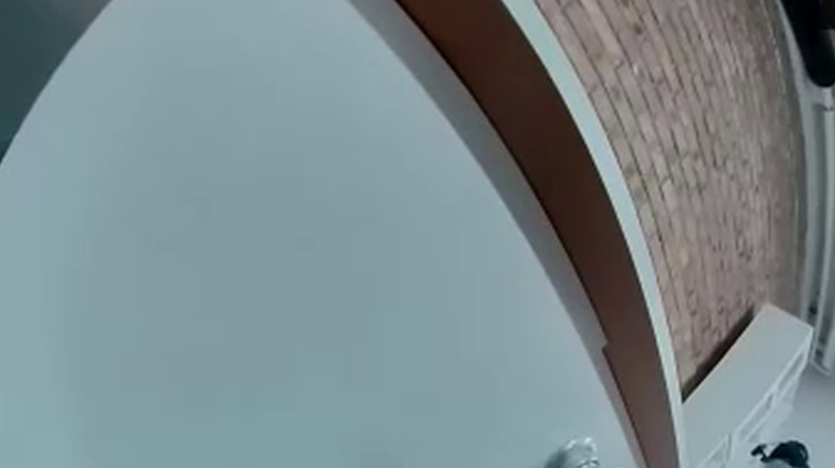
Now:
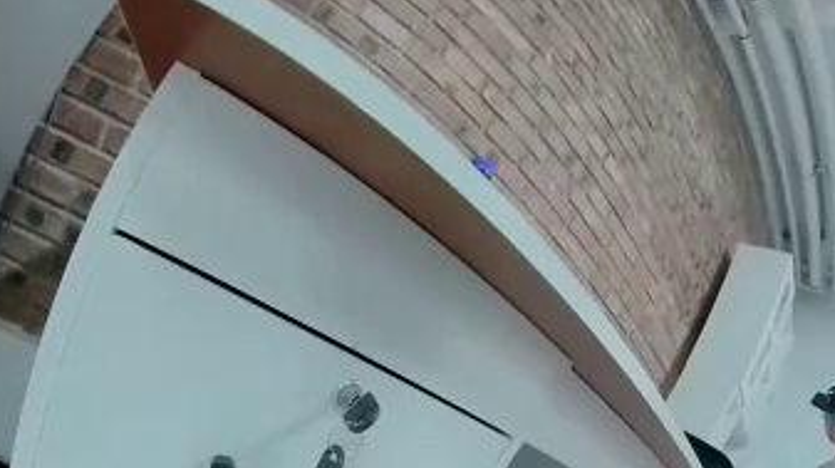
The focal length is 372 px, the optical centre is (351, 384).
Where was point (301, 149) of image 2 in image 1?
[432, 57]
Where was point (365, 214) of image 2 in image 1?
[472, 135]
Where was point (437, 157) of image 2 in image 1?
[569, 94]
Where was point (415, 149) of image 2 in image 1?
[554, 80]
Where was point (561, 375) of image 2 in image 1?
[593, 352]
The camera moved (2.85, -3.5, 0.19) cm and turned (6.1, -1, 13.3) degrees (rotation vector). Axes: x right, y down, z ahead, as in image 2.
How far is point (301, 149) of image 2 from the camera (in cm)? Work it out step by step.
Same point in image 1: (432, 57)
Lens distortion: too large to triangulate
Estimated depth ≈ 15.2 cm
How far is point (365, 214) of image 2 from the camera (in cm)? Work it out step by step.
Same point in image 1: (472, 135)
Lens distortion: too large to triangulate
Estimated depth ≈ 17.3 cm
